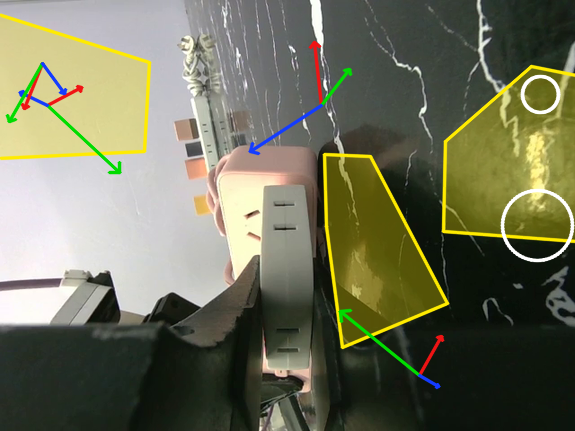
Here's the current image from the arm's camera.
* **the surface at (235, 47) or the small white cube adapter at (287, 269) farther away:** The surface at (235, 47)
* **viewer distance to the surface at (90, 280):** 10.3 inches
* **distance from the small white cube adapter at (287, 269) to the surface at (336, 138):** 2.4 inches
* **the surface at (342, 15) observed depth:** 4.6 inches
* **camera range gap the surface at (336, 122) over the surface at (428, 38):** 2.3 inches
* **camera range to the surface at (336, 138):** 5.6 inches
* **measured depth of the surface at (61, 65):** 29.6 inches
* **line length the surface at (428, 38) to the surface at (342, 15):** 1.8 inches
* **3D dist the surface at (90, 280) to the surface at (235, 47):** 8.8 inches
